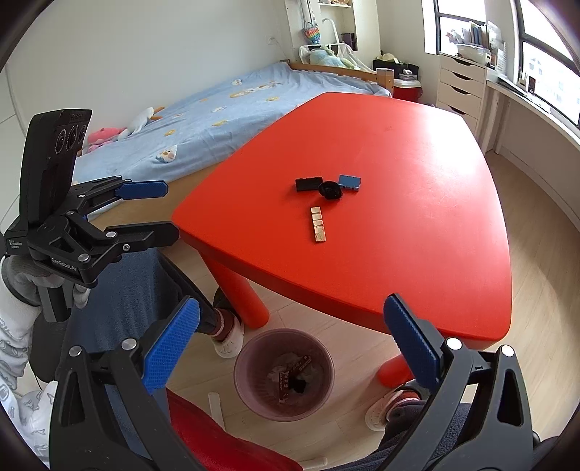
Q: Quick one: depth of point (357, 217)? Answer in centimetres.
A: 27.8
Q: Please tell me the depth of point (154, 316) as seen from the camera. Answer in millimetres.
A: 284
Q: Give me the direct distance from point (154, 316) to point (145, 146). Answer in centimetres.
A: 95.1
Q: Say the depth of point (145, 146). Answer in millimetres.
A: 869
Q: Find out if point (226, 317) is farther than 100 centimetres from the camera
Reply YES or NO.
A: NO
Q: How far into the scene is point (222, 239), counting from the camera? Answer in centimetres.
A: 28.8
